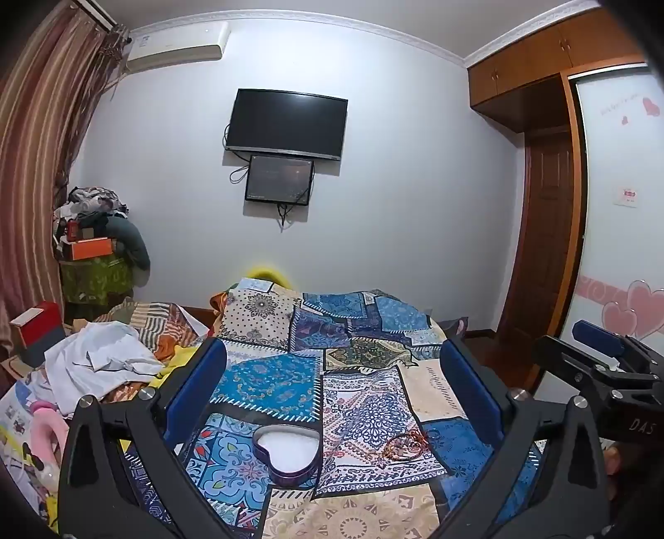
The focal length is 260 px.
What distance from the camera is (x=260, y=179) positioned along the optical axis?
1.453m

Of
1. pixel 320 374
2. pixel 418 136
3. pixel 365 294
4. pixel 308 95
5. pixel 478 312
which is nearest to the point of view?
pixel 320 374

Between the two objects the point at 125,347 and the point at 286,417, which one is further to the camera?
the point at 125,347

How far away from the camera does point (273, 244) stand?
5.363 ft

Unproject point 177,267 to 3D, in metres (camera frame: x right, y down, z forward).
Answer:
(-1.071, 0.002, 1.534)

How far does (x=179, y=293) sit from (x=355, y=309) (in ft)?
4.276

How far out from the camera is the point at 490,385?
0.074 m

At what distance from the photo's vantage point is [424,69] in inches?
59.87

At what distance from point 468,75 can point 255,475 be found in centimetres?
275.9

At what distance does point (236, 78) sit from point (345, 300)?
5.391 ft

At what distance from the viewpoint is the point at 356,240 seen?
1.730 metres

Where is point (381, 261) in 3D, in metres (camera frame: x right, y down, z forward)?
(0.343, -0.042, 1.795)

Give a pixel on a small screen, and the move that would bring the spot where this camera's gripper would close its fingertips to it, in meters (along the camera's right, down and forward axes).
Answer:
[279, 178], offset (-0.325, -0.575, 1.342)

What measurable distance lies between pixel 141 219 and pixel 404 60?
2329 mm

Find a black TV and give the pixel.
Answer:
[286, 125]

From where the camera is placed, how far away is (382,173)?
1.658 m

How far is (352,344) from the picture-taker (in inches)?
27.62

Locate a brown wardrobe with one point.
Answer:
[544,62]

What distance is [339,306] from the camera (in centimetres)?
101.4

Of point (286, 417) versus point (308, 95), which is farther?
point (308, 95)

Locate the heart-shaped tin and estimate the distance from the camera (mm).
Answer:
(286,454), 283 mm
